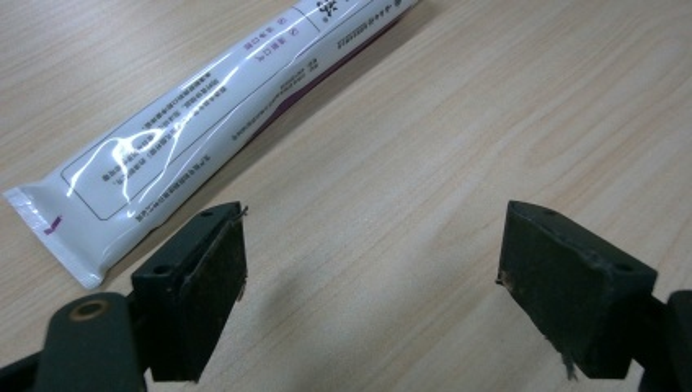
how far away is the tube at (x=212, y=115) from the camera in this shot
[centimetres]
13.1 centimetres
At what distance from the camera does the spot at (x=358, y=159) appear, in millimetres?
142 millimetres
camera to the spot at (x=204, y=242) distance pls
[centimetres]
7.6 centimetres
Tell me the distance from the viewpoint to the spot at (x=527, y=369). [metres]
0.106 metres
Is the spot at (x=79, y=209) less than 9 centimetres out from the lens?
nope
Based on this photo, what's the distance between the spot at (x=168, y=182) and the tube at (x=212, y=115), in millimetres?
29 millimetres
